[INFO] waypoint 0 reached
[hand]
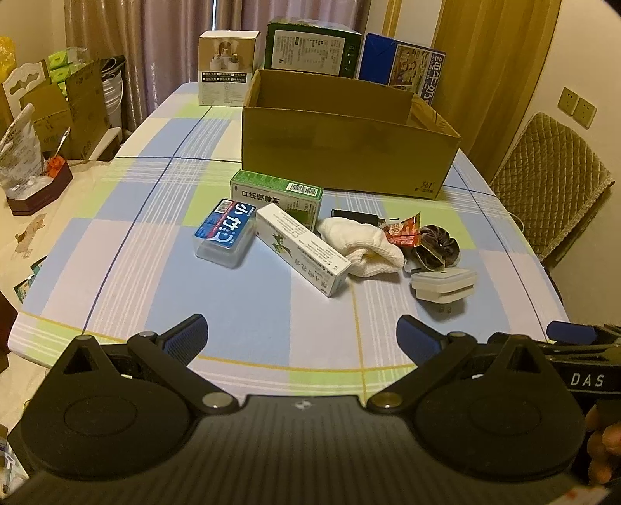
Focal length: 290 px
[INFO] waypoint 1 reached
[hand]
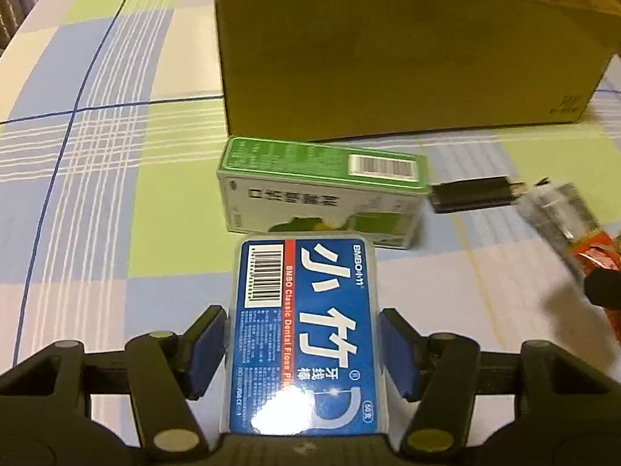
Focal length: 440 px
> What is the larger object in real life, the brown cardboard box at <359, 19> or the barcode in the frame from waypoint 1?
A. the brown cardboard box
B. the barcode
A. the brown cardboard box
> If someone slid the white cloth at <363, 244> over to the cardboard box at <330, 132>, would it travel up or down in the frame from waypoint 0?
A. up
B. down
A. up
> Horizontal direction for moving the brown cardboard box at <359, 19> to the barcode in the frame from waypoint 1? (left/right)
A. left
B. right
A. left
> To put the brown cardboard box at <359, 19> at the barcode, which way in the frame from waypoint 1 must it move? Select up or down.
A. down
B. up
A. down
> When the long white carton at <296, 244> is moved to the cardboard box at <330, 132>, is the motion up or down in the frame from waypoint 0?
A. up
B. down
A. up
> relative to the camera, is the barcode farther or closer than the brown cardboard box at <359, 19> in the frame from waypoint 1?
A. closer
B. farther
A. closer
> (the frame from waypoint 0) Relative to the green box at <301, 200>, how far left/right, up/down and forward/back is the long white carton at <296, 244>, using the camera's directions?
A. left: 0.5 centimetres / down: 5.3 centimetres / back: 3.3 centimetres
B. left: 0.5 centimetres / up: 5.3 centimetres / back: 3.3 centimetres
A. left: 0.5 centimetres / down: 5.3 centimetres / back: 3.3 centimetres
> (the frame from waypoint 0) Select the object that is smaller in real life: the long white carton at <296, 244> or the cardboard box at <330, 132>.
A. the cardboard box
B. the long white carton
B. the long white carton
